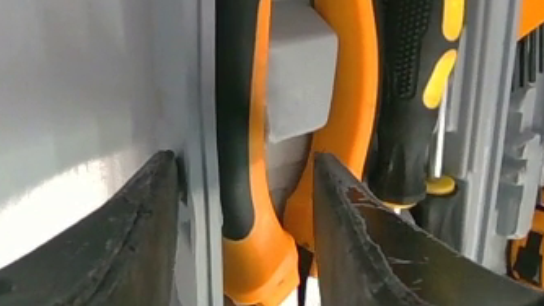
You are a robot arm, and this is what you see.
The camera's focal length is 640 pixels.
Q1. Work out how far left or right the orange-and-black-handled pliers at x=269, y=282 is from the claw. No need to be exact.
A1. right: 6 millimeters

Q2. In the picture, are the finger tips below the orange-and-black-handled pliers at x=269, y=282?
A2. no

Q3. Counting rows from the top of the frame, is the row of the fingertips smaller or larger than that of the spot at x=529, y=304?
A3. smaller

